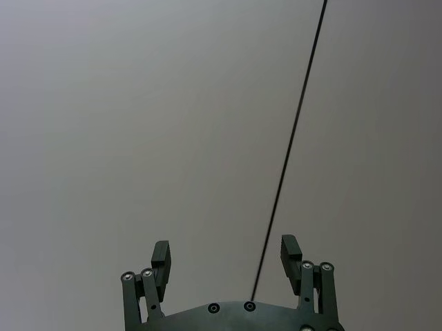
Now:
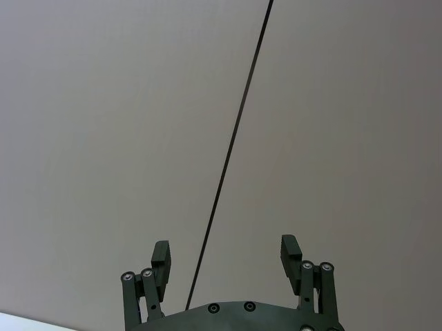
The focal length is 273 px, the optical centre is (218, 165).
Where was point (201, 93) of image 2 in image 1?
[244, 168]
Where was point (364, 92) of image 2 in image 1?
[392, 165]
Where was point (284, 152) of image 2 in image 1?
[320, 219]
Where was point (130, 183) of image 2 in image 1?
[182, 246]
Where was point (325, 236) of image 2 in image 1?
[367, 300]
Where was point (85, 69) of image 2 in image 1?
[148, 151]
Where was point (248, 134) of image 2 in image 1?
[286, 203]
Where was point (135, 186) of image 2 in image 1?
[186, 249]
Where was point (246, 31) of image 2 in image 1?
[281, 117]
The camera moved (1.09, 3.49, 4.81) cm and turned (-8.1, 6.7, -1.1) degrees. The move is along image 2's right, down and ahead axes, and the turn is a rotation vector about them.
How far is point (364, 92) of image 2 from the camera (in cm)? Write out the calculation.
Same point in image 1: (392, 165)
Lens distortion: small
With the camera's turn undone = (392, 165) rotated by (8.1, -6.7, 1.1) degrees = (352, 130)
Disparity in y = 130 - 92 = 38 px
Pixels from centre = 130 - 165 = -35 px
Depth = (focal length × move down - pixels from centre × move ahead) / disparity = (273 × 3.49 - (-35) × 4.81) / 38 = (952.77 - (-168.35)) / 38 = 1121.12 / 38 = 29.5 cm
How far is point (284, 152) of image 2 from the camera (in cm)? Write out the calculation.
Same point in image 1: (320, 219)
Lens distortion: small
With the camera's turn undone = (320, 219) rotated by (8.1, -6.7, 1.1) degrees = (283, 180)
Disparity in y = 180 - 152 = 28 px
Pixels from centre = 180 - 165 = 15 px
Depth = (focal length × move down - pixels from centre × move ahead) / disparity = (273 × 3.49 - 15 × 4.81) / 28 = (952.77 - 72.15) / 28 = 880.62 / 28 = 31.5 cm
